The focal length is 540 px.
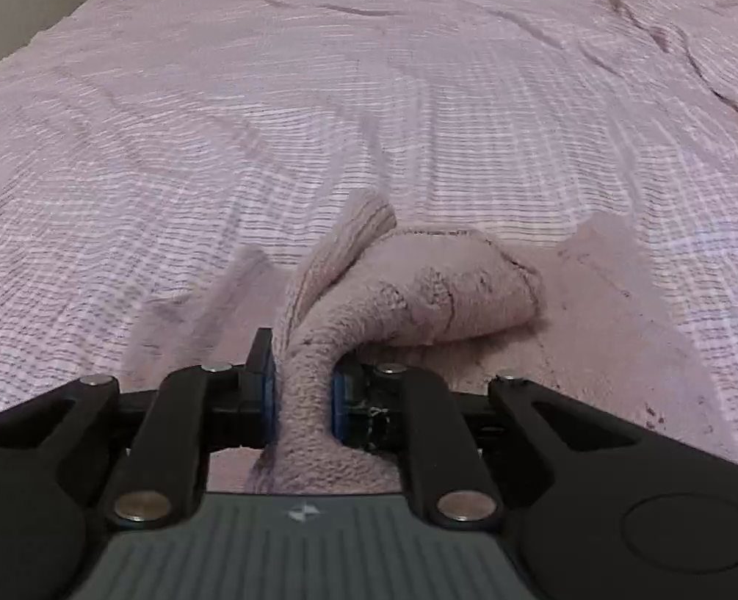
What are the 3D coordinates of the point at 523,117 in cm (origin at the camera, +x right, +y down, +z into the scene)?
(14.6, -16.4, 47.7)

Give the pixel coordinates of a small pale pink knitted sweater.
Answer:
(426,298)

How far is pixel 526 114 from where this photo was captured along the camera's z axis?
1.582ft

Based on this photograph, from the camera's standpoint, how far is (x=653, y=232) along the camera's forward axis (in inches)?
13.50

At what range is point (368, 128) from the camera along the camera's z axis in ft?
1.570

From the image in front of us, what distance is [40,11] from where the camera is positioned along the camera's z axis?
6.818 feet

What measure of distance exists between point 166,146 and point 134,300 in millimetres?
219

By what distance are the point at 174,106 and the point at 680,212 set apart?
0.511m

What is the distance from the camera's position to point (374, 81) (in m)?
0.562

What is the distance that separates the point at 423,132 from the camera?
468mm

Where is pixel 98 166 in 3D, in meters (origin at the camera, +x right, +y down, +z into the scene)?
(-0.259, -0.123, 0.471)

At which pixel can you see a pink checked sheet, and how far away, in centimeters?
(235, 136), 48.7 centimeters

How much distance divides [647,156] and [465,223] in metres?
0.181

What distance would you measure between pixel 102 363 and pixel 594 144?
0.410 m

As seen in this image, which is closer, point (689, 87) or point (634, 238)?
point (634, 238)

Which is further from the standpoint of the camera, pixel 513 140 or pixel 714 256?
pixel 513 140

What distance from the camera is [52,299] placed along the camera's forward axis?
1.100ft

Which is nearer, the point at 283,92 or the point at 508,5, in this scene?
the point at 283,92

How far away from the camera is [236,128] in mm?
497
